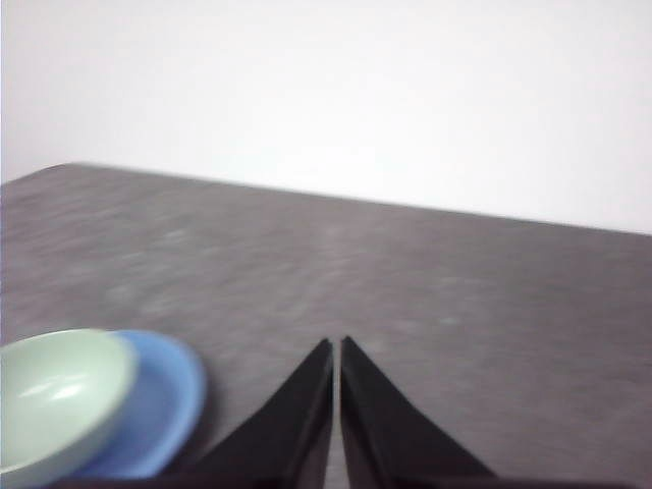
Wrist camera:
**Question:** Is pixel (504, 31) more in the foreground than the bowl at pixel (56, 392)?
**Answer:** no

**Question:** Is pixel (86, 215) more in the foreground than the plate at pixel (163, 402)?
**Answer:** no

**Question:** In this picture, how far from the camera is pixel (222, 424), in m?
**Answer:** 0.383 metres

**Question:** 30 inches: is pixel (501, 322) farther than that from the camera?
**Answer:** no

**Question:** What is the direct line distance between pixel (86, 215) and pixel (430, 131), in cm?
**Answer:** 56.5 centimetres

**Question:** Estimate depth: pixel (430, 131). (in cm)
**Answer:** 69.9 centimetres

